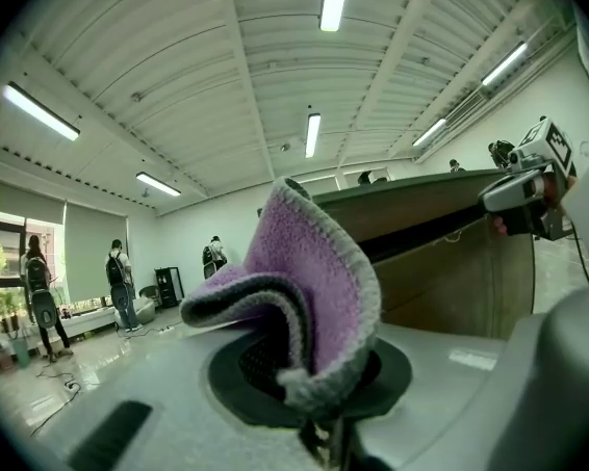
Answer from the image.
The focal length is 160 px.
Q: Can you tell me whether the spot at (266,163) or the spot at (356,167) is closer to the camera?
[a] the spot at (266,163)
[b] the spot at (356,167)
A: a
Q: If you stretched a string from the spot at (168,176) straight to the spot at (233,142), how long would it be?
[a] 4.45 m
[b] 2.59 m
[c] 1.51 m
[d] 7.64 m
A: c
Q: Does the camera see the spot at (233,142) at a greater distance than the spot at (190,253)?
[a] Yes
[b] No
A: b
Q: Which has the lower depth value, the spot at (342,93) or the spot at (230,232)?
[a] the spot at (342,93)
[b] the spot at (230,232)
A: a
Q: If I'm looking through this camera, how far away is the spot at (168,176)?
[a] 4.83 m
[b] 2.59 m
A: b
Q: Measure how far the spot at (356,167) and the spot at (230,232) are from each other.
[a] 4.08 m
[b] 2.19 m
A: a
